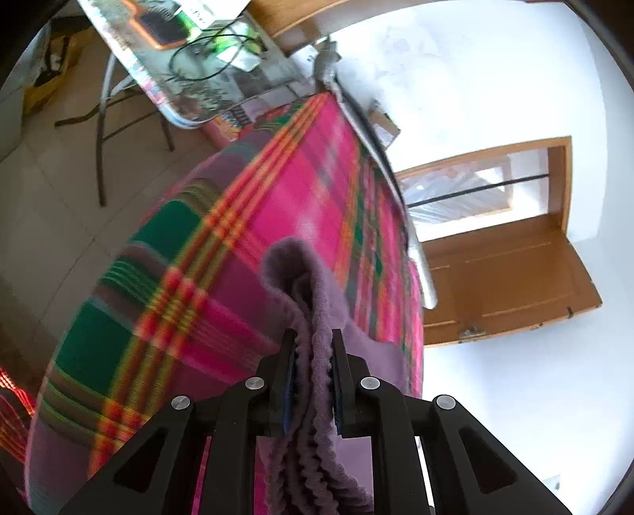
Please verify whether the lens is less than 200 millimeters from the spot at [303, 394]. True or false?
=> True.
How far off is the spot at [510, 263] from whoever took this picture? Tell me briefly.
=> 1352 millimeters from the camera.
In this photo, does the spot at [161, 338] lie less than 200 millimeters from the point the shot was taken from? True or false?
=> True.
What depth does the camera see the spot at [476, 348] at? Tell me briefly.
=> Around 1340 millimeters.
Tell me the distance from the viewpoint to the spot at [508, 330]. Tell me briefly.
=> 1077 millimeters from the camera.
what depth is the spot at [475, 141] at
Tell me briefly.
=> The depth is 1056 millimeters.
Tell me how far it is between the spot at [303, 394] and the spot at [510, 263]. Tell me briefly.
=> Roughly 1901 millimeters in a straight line.
